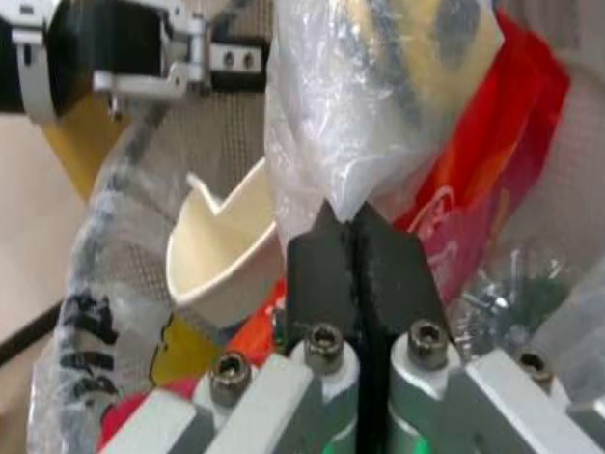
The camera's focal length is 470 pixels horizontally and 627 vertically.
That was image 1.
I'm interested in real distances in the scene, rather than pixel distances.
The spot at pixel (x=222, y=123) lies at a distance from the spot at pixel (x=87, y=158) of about 37.3 centimetres.
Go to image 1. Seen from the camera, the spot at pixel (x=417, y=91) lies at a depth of 13.5 centimetres.
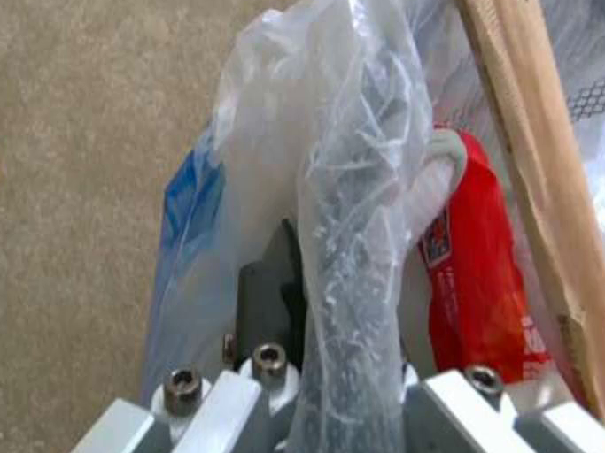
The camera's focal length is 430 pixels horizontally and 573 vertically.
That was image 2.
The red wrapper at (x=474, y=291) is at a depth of 16.7 centimetres.
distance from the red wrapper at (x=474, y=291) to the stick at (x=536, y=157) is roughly 6.2 centimetres
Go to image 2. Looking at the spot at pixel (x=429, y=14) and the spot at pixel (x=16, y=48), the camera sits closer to the spot at pixel (x=429, y=14).
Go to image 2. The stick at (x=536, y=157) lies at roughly 11.4 centimetres from the camera.
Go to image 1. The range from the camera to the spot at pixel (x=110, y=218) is 20.2 centimetres.
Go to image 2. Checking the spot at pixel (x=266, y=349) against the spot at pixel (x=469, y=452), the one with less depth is the spot at pixel (x=469, y=452).
